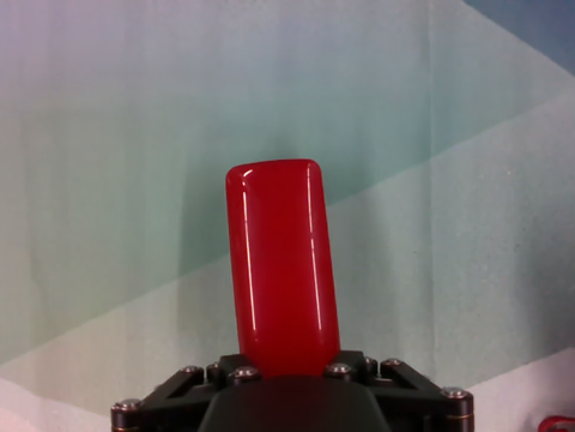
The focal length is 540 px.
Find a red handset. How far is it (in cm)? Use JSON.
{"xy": [276, 202], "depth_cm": 18.6}
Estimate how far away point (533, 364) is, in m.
0.291
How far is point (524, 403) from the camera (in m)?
0.292
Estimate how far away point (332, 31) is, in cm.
28.1
